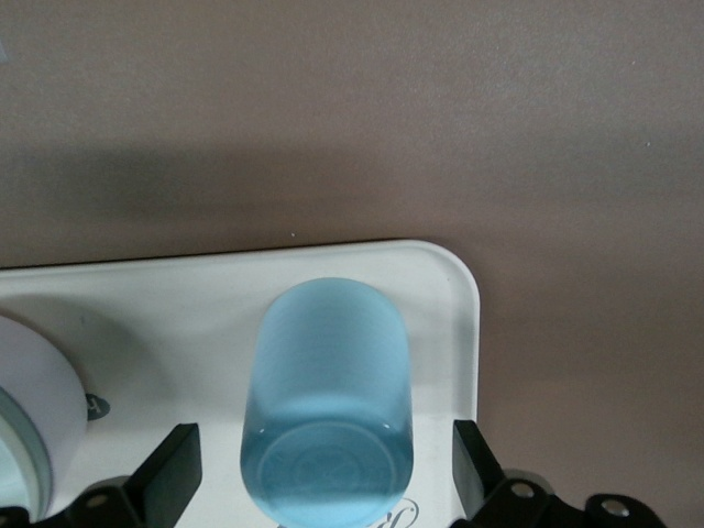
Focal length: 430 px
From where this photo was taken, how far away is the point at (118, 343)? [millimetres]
It's about 208 millimetres away.
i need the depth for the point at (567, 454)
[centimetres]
Its depth is about 24 centimetres.
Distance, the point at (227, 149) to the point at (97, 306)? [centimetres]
Looks like 10 centimetres.
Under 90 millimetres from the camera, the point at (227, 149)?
no
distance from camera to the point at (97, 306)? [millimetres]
202 millimetres, roughly.
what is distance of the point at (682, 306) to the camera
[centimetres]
About 22 centimetres.
